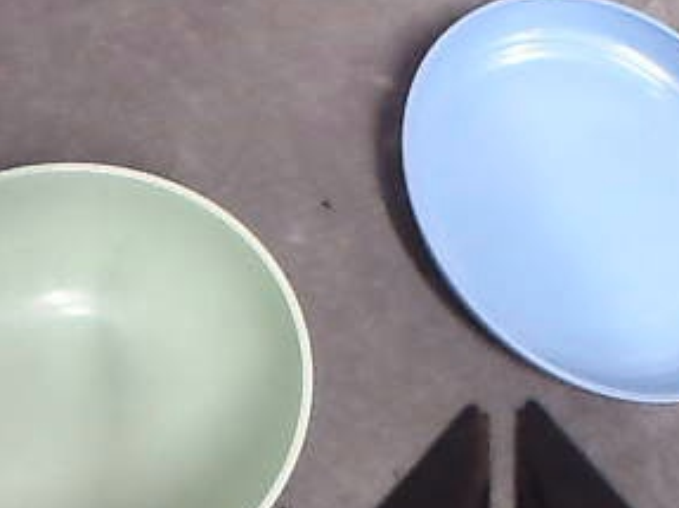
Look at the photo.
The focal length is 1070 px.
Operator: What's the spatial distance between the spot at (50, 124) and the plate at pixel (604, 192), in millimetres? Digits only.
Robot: 235
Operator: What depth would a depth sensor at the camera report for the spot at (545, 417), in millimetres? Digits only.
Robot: 127
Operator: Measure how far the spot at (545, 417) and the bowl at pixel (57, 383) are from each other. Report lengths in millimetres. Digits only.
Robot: 284
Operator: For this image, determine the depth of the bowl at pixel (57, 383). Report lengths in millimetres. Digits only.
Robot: 385
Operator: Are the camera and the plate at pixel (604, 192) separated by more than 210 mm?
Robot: yes
